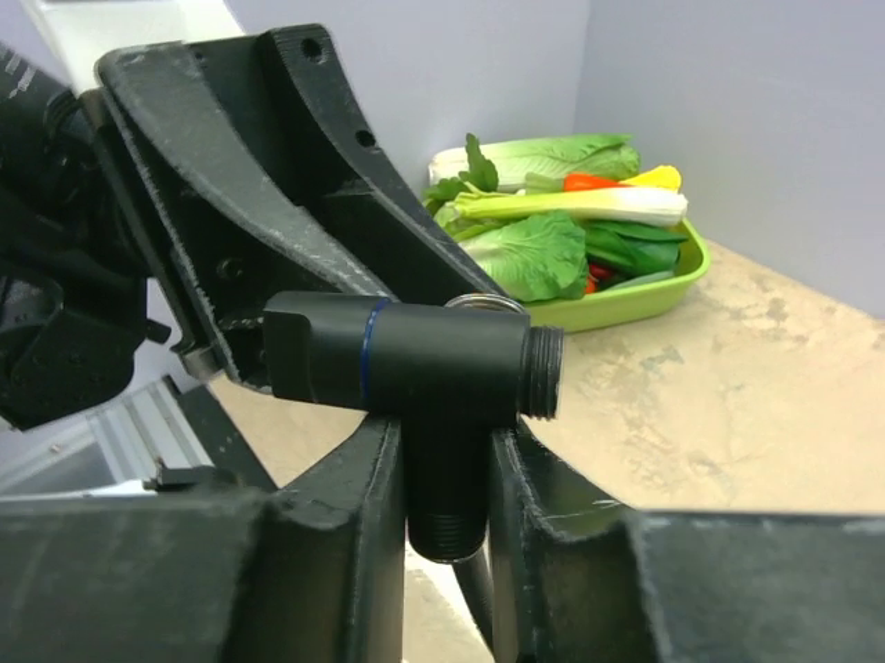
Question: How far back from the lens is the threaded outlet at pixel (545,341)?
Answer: 11.3 centimetres.

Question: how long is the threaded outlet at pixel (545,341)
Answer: 1.9 centimetres.

